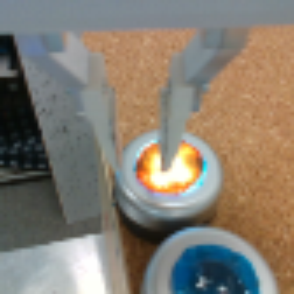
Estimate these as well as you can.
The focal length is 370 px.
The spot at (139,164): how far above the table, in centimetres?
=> 4.1
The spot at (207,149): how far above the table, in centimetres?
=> 3.8
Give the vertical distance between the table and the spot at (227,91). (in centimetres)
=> 0.0
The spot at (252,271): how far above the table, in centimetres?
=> 4.4
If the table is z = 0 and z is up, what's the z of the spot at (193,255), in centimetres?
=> 4.3
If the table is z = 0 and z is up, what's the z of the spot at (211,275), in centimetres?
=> 4.5
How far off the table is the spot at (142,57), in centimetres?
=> 0.0
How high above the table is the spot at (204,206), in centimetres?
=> 3.3
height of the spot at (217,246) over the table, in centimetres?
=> 4.3
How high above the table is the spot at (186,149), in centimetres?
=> 4.3
